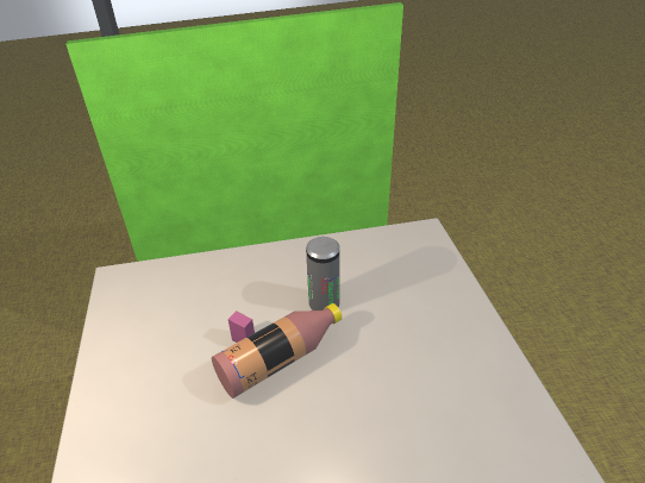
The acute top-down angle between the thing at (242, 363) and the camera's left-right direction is 37°.
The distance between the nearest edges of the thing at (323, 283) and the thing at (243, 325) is 11.0cm.
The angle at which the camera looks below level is 40°.
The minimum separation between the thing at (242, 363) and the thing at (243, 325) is 1.2cm.
